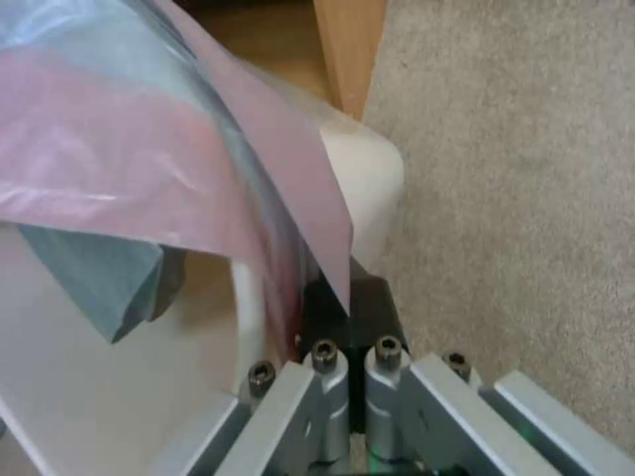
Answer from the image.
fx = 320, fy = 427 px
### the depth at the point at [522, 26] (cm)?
53.3 centimetres

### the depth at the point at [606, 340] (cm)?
36.2 centimetres

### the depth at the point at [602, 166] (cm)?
43.0 centimetres

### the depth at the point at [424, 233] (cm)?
44.5 centimetres

